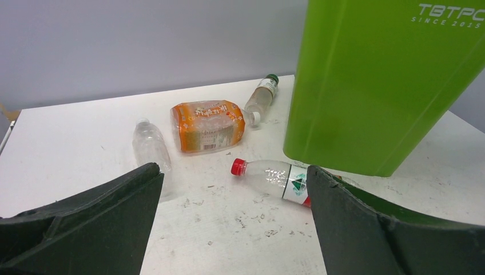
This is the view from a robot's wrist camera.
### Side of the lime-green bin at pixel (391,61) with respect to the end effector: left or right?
Right

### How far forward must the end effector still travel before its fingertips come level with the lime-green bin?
Roughly 22.4 centimeters

